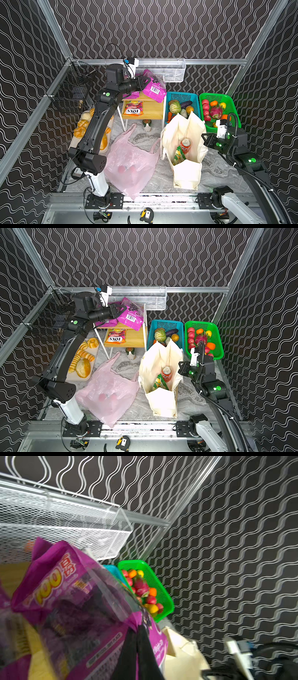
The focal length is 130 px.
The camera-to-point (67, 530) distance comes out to 211 millimetres.
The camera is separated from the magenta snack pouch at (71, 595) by 115 millimetres.
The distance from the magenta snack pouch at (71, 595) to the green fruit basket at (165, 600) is 729 millimetres.
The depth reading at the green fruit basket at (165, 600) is 805 millimetres.
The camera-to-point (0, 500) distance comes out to 192 millimetres.
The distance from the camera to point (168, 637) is 364 millimetres.
